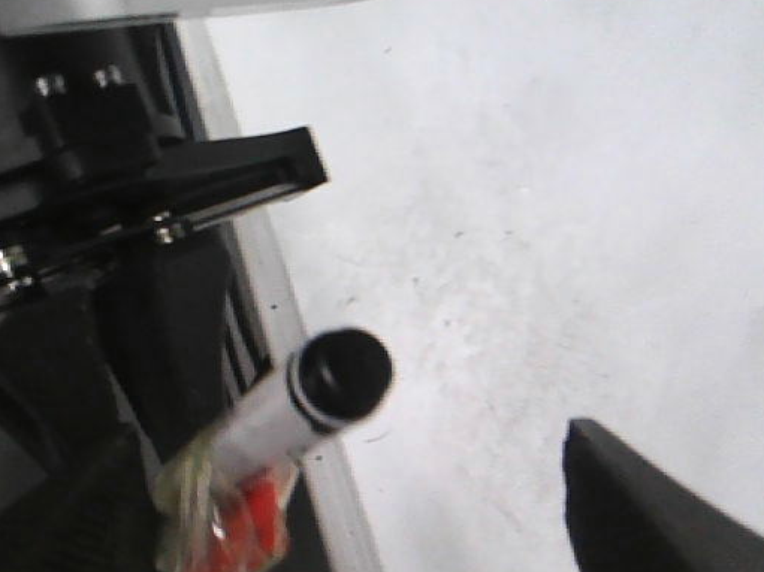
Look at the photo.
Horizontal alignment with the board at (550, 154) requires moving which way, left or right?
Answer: right
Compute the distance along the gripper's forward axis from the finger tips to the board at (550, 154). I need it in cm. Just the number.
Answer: 20.0
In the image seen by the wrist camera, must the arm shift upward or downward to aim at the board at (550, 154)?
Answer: up
